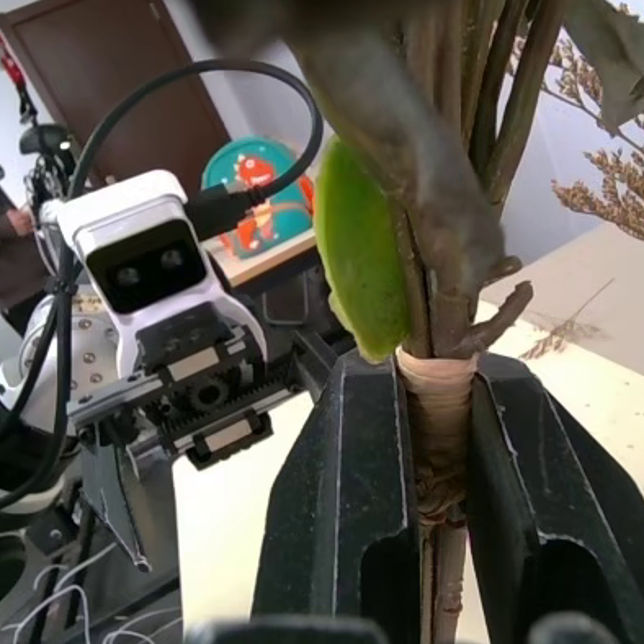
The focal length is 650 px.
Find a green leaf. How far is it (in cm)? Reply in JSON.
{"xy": [353, 218], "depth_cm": 7.1}
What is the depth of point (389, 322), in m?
0.076
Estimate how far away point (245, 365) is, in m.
0.272
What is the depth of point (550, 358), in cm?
58.9
